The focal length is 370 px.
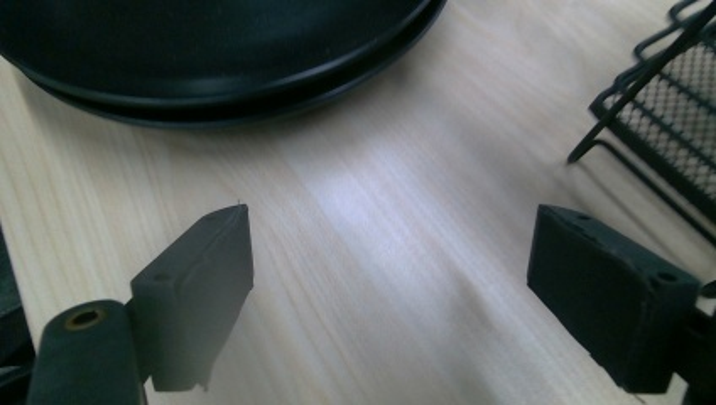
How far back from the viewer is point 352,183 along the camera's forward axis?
0.491 ft

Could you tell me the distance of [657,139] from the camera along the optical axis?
15.3cm

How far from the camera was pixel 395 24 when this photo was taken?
0.134 meters

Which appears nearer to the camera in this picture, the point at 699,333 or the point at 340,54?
the point at 699,333

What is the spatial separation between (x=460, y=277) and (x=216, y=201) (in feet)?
0.324

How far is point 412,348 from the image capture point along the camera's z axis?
4.79 inches

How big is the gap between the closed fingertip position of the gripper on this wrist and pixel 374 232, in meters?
0.029

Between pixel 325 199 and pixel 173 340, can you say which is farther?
pixel 325 199

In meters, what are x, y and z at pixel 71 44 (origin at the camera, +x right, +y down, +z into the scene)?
(-0.117, -0.065, 0.150)

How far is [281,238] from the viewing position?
14.1 cm

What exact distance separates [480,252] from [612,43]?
0.130 meters

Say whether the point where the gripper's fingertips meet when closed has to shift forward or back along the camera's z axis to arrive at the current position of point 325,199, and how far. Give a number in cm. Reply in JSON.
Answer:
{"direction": "forward", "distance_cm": 3.5}

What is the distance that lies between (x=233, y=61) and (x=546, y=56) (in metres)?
0.143

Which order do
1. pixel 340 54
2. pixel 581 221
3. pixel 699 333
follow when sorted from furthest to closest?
pixel 340 54, pixel 581 221, pixel 699 333

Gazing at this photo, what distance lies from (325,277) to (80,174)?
0.115m

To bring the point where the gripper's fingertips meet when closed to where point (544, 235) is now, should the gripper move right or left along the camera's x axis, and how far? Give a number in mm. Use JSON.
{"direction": "right", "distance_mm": 37}

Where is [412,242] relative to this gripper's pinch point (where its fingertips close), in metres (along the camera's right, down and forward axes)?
(0.012, 0.009, 0.026)

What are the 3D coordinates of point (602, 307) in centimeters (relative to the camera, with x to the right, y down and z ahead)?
(4.9, 2.1, 7.2)

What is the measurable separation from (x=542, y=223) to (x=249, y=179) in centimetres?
11.1

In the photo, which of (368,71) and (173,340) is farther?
(368,71)

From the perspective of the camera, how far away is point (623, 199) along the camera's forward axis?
0.142 metres

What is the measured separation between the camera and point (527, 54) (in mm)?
175

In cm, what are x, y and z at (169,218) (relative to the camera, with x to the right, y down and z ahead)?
(-7.4, 0.7, 14.5)

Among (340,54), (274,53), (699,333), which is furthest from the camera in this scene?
(274,53)

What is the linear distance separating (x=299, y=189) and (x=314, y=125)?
32 mm

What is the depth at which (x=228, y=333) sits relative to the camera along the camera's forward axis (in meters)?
0.084

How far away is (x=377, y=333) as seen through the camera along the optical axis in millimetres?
124
